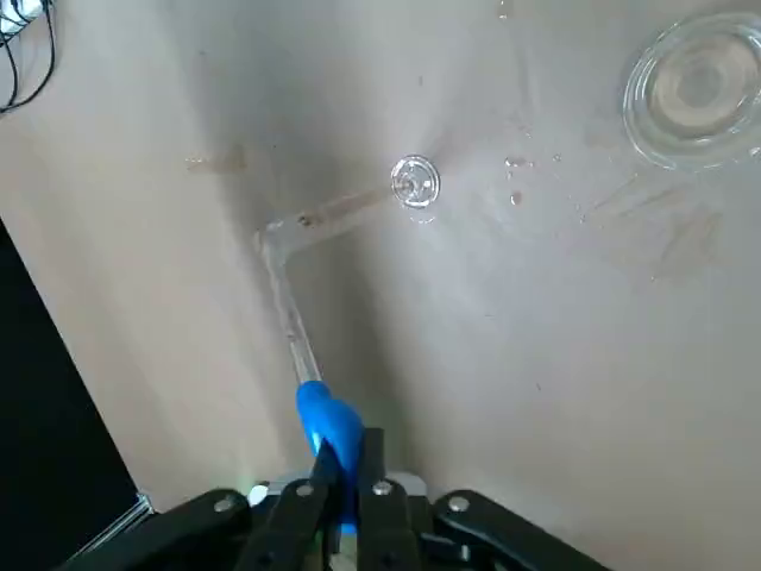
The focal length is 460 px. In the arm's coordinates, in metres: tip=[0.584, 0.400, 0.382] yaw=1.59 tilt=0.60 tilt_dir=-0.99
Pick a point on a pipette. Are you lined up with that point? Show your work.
Pipette: at (310, 393)
Going straight down, the gripper lands at: (568, 203)
Error right in the picture ≈ -0.014 m
Error up in the picture ≈ 0.021 m (measured parallel to the ground, though from here the point appears below the landing spot)
Picture right, in the arm's axes = (cos(yaw), sin(yaw)) = (cos(1.59), sin(1.59)) = (-0.019, 1.000)
Picture up, in the arm's axes = (-sin(yaw), cos(yaw)) = (-1.000, -0.019)
Move = error right × picture right + error up × picture up = -0.014 × (-0.019, 1.000) + 0.021 × (-1.000, -0.019) = (-0.021, -0.014) m
Goal = tip + move = (0.584, 0.400) + (-0.021, -0.014) = (0.563, 0.386) m
Length of the move = √((-0.021)² + (-0.014)²) = 0.025 m
Lined up (within 0.02 m)? 0.025 ≥ 0.02, so no
